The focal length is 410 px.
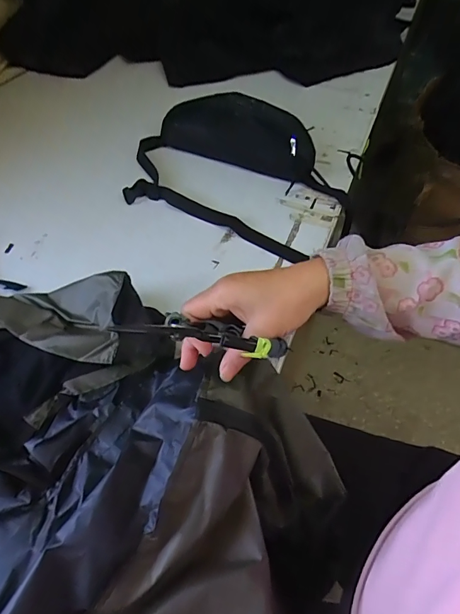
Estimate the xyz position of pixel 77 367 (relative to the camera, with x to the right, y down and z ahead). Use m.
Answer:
(-0.178, 0.070, 0.472)

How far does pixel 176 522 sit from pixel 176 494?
0.083 ft

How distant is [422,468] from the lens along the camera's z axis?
1.600 ft

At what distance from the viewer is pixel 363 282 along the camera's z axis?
1.087 feet

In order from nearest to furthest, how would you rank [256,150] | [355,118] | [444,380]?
1. [256,150]
2. [355,118]
3. [444,380]

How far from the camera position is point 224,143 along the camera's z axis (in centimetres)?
70.1

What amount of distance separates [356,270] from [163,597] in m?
0.335

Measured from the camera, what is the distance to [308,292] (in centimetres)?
33.5

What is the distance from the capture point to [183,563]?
382mm

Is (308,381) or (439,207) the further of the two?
(308,381)

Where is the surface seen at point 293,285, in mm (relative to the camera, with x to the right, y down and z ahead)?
(53, -18, 341)

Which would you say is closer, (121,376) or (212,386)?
(212,386)

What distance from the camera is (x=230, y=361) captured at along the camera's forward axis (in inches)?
14.16

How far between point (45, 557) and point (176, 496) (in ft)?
0.381

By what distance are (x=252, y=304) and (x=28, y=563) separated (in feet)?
1.047

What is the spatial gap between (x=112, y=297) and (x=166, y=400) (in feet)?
0.550

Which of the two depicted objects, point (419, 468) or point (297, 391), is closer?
point (419, 468)

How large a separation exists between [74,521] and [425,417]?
40.79 inches

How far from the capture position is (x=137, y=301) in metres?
0.497

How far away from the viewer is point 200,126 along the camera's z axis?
71.8 centimetres

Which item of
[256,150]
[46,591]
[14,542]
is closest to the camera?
[46,591]

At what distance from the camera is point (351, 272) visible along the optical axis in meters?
0.336

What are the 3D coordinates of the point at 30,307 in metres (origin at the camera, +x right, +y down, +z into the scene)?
(-0.263, 0.000, 0.534)
